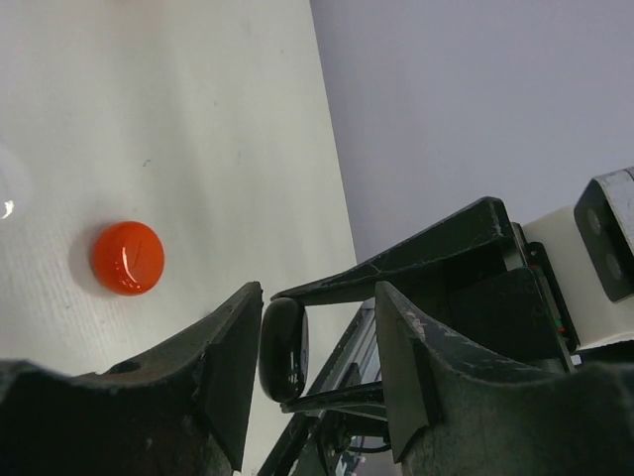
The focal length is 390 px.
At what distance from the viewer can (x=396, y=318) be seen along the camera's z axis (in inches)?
4.11

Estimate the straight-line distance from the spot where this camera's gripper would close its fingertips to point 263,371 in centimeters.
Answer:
4.9

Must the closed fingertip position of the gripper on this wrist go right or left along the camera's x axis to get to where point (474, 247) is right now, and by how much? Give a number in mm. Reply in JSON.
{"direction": "right", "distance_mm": 71}

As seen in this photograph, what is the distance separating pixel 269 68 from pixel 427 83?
0.353m

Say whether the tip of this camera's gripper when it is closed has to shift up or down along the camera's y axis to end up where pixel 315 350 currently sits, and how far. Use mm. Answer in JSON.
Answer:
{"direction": "down", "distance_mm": 140}

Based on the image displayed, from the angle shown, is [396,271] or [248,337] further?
[396,271]

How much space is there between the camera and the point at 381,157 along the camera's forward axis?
79.0 cm

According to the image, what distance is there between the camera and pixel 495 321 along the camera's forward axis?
0.177 metres

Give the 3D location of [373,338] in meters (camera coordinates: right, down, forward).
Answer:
(0.104, 0.207, 0.790)

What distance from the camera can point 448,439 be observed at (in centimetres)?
6.5

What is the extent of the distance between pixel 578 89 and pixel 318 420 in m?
0.677

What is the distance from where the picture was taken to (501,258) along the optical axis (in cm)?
18.4

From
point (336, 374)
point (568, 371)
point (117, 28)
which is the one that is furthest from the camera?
point (336, 374)

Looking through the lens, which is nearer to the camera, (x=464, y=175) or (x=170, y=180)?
(x=170, y=180)

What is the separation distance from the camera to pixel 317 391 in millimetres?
528

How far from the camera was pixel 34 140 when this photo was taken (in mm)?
214

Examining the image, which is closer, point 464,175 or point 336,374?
point 336,374

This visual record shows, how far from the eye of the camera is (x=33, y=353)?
20.0 centimetres

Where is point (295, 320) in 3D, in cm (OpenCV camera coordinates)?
(-1.3, 3.8, 17.6)

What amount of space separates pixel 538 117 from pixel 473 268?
61.9 centimetres

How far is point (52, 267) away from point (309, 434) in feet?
1.224

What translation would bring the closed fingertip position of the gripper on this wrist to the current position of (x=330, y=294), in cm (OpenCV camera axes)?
(0.6, 1.0, 5.1)

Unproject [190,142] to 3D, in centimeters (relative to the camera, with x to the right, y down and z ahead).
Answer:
(-11.7, -8.4, 34.1)

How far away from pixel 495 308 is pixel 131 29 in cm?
31.7

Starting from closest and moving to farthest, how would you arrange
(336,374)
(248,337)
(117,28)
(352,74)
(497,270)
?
1. (248,337)
2. (497,270)
3. (117,28)
4. (336,374)
5. (352,74)

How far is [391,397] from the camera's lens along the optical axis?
0.110m

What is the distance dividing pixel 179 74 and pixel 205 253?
159 millimetres
